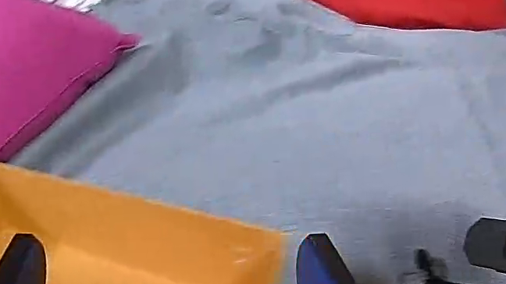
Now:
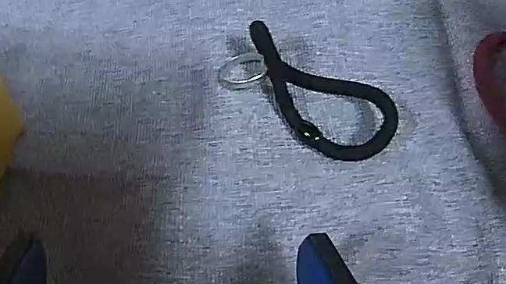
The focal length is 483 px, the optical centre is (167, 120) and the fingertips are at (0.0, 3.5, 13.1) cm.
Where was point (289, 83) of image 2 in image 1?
out of view
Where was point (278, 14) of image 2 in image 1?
[426, 240]
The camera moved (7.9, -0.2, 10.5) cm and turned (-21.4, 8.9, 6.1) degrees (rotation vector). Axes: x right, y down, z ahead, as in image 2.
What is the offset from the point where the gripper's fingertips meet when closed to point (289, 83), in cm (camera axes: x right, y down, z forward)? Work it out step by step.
Same point in image 1: out of view, so can't triangulate
Estimated depth: about 18.0 cm
Right of the camera: about 4.7 cm
Down from the camera: about -1.4 cm
Offset = (right, down, depth) - fingertips = (4.7, -1.4, 18.0) - (0.0, 3.5, 13.1) = (4.7, -4.9, 4.9) cm
If I closed now, would that point be between the fingertips? no
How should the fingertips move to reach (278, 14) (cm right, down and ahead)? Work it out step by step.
Same point in image 1: (426, 240)
Lens distortion: too large to triangulate
Estimated depth: about 20.3 cm
Right of the camera: about 4.8 cm
Down from the camera: about -4.6 cm
Offset = (right, down, depth) - fingertips = (4.8, -4.6, 20.3) - (0.0, 3.5, 13.1) = (4.8, -8.1, 7.2) cm
If I closed now, would that point be between the fingertips? no
